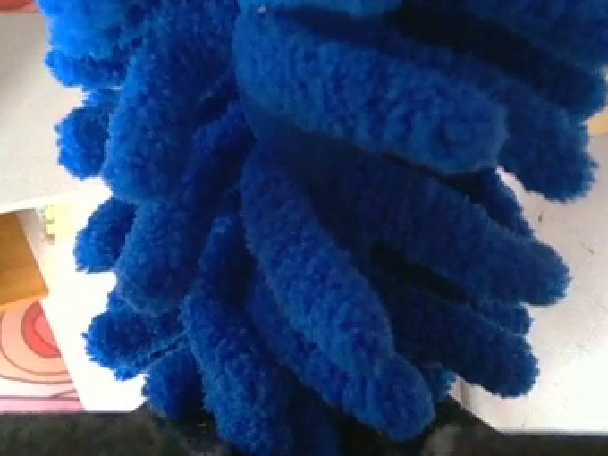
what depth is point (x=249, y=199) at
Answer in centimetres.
Roughly 8.7 centimetres

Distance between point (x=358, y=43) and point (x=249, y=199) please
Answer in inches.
Roughly 0.9 inches

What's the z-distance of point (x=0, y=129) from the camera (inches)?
Roughly 19.0 inches

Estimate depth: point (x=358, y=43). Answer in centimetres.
Roughly 7.8 centimetres

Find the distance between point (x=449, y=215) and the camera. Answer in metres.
Roughly 0.089 metres

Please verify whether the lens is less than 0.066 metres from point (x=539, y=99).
No

